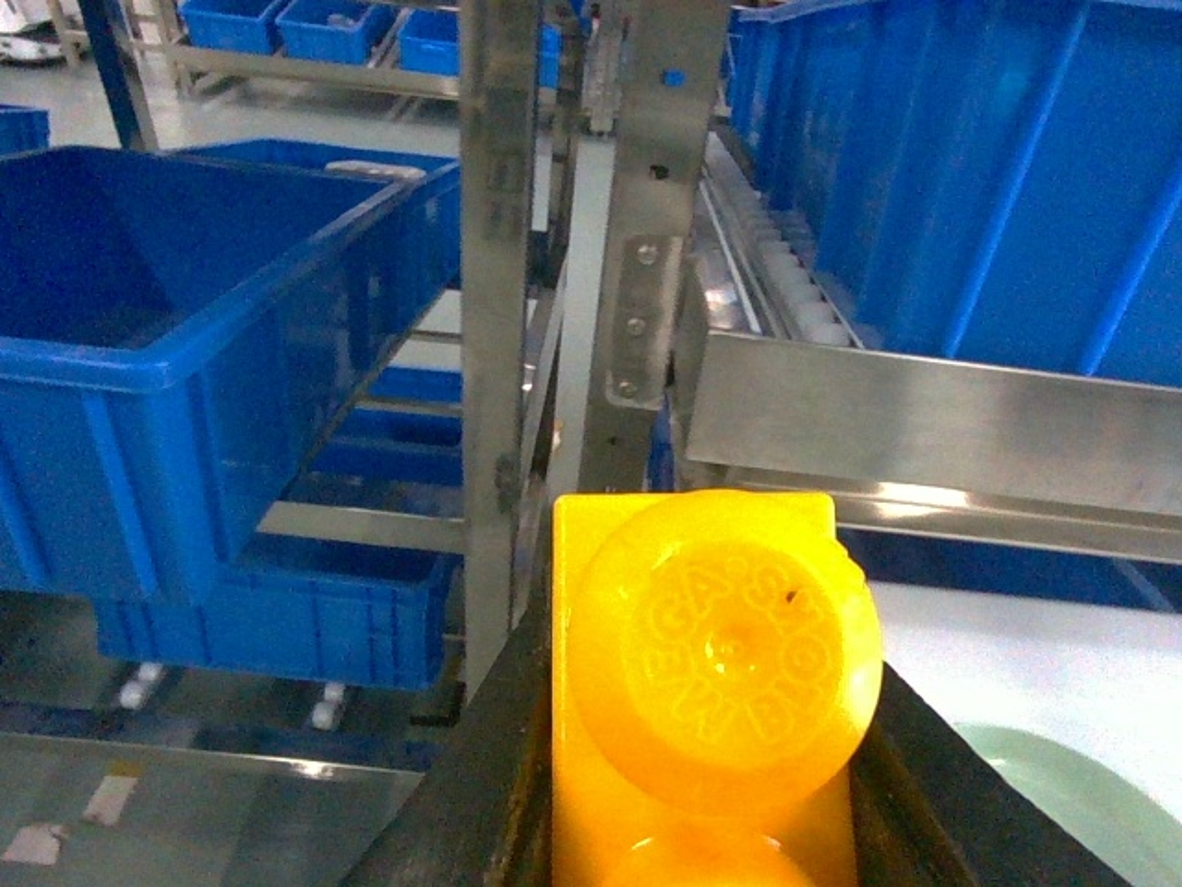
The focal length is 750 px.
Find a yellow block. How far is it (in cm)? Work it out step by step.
Position in the image: (721, 642)
Opposite edges: (554, 688), (878, 688)
Size in the image = 878 - 554 = 324 px
True size: about 3.0 cm
Distance = focal length * true size / size in the image = 750 * 3.0 / 324 = 6.9 cm
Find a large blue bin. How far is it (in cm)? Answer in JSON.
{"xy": [235, 370], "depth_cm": 44.0}
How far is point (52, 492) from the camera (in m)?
0.396
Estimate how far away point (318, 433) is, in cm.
62.2
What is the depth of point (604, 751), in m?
0.069
